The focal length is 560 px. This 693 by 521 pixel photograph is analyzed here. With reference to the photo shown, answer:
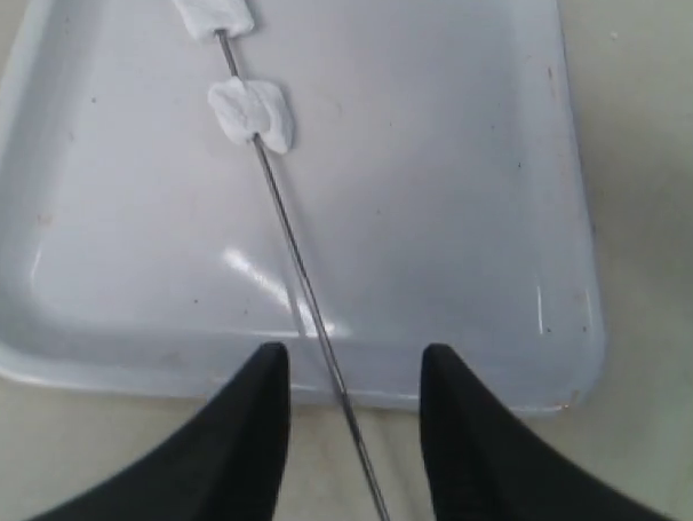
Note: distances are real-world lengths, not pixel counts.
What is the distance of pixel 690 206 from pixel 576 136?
56mm

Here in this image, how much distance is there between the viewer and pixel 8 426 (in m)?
0.143

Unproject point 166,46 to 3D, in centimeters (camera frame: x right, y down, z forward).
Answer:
(-6.1, -7.2, 18.8)

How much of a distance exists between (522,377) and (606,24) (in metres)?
0.178

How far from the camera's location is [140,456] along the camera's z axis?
14.9 centimetres

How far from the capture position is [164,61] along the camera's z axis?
0.186 m

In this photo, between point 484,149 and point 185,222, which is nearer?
point 185,222

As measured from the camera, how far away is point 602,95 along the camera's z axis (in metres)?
0.242

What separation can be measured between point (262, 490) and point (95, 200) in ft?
0.342

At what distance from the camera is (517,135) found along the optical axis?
0.720 ft

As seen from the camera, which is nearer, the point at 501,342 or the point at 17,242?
the point at 17,242

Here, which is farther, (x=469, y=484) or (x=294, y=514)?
(x=294, y=514)

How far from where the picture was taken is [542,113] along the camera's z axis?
0.224m

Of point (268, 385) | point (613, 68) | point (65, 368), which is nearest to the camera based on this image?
point (268, 385)

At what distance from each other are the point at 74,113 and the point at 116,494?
0.453ft

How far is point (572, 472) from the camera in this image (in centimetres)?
7.4

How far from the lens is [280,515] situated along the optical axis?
0.153 m

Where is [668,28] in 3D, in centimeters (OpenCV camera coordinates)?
(15.8, -11.4, 27.2)

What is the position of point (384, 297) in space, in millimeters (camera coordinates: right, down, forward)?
(12, 12, 182)

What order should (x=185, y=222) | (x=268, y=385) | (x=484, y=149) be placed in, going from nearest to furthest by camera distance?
(x=268, y=385)
(x=185, y=222)
(x=484, y=149)

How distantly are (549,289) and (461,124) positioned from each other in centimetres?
7.0

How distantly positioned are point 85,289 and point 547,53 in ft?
0.652

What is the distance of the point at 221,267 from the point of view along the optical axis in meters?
0.169
